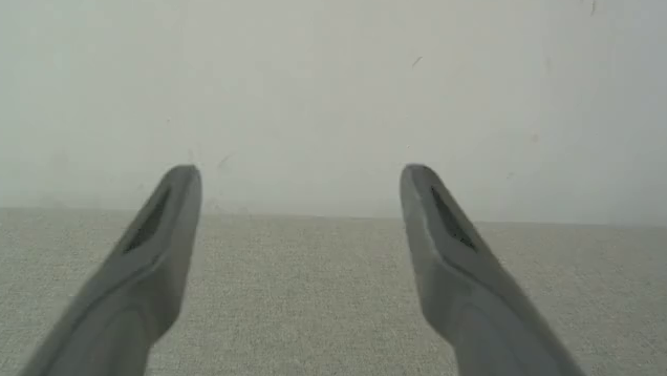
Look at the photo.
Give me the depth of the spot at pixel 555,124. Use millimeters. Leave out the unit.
588
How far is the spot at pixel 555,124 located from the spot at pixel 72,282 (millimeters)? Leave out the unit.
505
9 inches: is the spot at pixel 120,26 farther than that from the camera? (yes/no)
yes
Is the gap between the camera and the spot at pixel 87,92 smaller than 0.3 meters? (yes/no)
no
